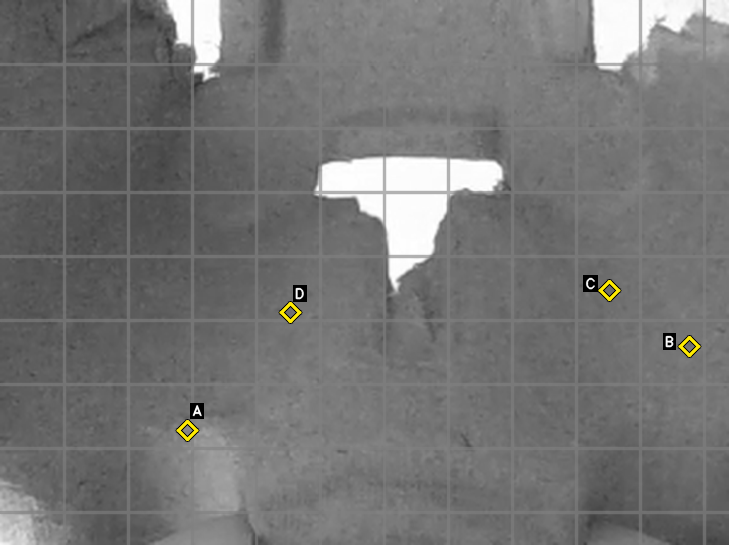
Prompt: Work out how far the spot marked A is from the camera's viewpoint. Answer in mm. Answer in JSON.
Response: {"value_mm": 90}

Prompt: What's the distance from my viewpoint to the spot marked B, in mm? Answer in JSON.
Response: {"value_mm": 88}

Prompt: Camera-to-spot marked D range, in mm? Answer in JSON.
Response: {"value_mm": 97}

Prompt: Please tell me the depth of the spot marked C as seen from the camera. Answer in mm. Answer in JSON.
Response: {"value_mm": 96}

